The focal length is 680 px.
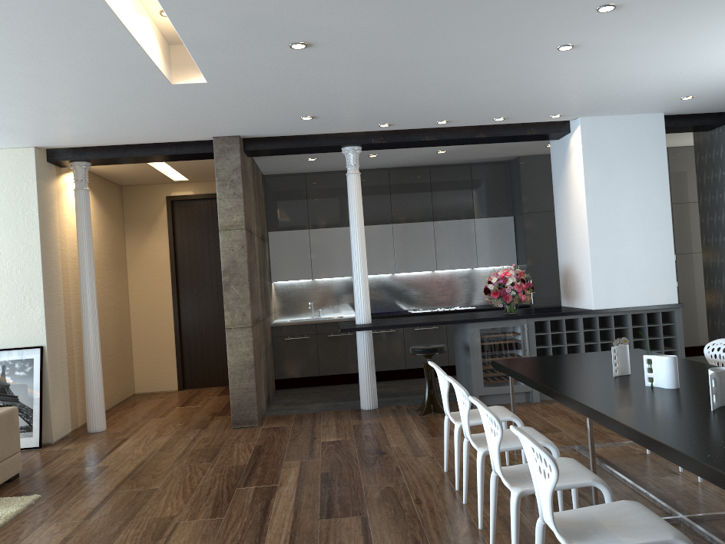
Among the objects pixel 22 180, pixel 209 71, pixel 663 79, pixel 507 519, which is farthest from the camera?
pixel 22 180

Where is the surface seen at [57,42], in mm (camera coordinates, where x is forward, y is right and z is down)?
(4130, -1843, -1385)

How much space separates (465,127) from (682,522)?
15.8 ft

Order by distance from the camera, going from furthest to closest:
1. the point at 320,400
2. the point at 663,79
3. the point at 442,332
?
the point at 442,332 → the point at 320,400 → the point at 663,79

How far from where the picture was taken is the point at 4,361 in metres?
6.84

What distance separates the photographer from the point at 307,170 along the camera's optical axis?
31.5 ft

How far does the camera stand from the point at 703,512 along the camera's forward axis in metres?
3.82

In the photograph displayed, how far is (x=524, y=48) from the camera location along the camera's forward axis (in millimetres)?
4818

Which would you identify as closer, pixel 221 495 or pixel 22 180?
pixel 221 495

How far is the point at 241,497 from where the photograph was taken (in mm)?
4717

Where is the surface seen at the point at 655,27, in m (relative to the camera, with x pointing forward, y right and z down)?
(4.54, 1.97, -1.65)

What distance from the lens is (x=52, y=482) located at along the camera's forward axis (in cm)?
544

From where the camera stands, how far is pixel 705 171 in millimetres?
8128

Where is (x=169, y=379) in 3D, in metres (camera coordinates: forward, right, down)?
(9.84, -2.78, 1.55)

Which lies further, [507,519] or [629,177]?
[629,177]

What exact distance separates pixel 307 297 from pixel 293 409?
2.60 meters

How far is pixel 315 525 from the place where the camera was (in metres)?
4.07

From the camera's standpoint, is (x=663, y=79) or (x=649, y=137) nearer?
(x=663, y=79)

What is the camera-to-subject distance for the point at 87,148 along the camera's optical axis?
723cm

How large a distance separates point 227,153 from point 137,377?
4326mm

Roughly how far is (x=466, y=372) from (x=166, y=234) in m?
4.92

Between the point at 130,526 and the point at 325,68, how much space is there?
3370mm

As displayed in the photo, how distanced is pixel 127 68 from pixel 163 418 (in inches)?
175
